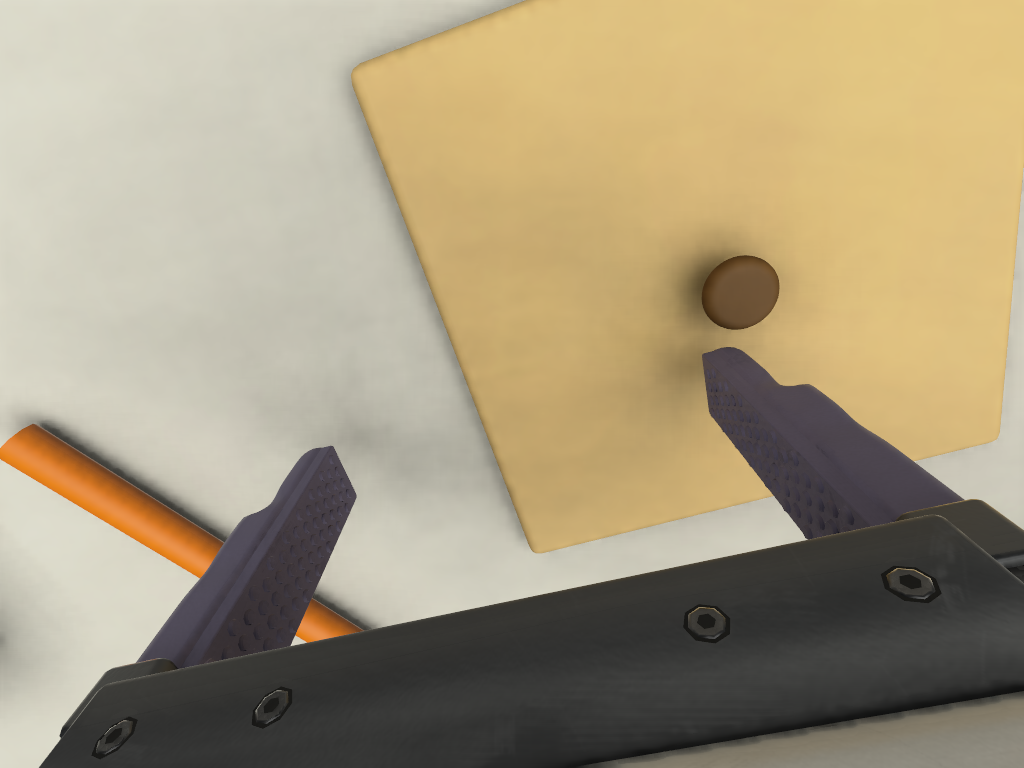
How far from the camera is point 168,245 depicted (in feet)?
0.491

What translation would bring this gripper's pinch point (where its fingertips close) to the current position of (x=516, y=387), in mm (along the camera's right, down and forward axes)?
(-1, -12, 8)

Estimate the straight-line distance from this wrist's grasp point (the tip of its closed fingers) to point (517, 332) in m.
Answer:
0.029

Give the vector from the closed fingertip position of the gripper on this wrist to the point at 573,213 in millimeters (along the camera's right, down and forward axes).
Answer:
(15, -60, -13)

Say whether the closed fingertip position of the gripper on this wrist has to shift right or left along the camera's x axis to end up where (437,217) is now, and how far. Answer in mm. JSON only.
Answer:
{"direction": "left", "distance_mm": 22}

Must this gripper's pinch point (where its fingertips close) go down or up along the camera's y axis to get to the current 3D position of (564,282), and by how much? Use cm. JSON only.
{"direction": "up", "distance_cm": 4.3}

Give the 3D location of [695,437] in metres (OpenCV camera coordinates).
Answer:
(0.061, 0.018, 0.168)

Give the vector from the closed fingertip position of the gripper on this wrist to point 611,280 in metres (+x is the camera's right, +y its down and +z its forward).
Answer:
(0.027, -0.043, -0.006)

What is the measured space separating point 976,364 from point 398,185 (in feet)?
0.598

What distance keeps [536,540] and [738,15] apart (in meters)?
0.165

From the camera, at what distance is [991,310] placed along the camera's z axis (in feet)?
0.495

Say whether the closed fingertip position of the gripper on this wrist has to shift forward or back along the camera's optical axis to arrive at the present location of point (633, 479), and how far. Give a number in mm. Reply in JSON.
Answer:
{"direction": "forward", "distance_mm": 22}

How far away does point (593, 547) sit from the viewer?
197 millimetres

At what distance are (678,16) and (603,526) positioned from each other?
0.499ft

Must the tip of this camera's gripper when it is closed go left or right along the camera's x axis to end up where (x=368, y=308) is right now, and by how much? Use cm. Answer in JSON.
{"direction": "left", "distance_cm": 4.7}

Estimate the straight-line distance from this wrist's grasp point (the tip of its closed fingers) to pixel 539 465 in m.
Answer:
0.026

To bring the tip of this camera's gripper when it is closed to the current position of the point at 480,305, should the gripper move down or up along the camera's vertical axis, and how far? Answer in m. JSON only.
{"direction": "up", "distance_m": 0.036}

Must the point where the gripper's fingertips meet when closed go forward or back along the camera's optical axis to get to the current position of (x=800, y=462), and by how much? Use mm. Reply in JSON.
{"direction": "back", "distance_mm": 57}

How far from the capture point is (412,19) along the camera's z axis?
127 mm

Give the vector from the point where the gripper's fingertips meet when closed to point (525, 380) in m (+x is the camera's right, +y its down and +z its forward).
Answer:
(0.002, -0.015, 0.007)
